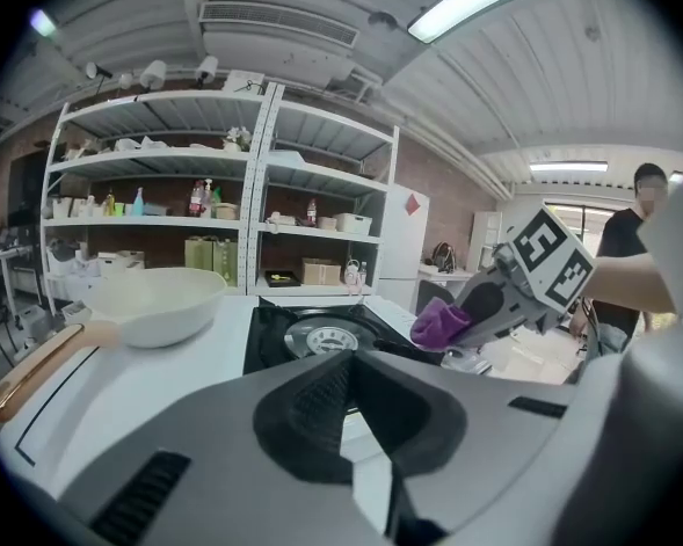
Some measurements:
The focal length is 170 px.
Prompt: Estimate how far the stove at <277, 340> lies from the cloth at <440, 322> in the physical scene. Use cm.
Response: 20.0 cm

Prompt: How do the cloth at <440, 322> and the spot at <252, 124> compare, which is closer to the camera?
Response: the cloth at <440, 322>

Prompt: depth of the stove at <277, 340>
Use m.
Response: 0.208 m

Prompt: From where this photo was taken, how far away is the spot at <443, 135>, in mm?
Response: 1656 mm

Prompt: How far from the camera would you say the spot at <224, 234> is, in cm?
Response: 141.0 cm

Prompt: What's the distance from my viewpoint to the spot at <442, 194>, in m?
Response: 2.397 m

